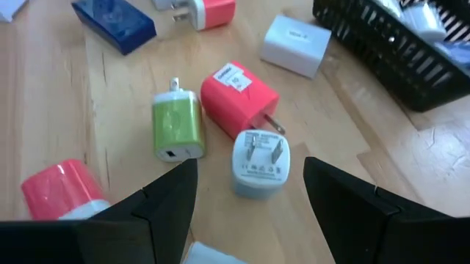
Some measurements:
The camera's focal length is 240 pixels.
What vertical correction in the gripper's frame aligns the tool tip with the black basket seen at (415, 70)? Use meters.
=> 0.038m up
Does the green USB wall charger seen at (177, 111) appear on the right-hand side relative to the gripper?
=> no
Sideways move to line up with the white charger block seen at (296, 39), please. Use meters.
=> 0.036m to the right
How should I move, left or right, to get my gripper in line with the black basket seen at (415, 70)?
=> right
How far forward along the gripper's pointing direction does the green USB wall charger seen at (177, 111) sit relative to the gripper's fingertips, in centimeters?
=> 3.8cm
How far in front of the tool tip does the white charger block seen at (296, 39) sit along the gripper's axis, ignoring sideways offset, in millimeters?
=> 98mm
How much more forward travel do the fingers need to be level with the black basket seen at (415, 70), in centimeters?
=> 7.6cm
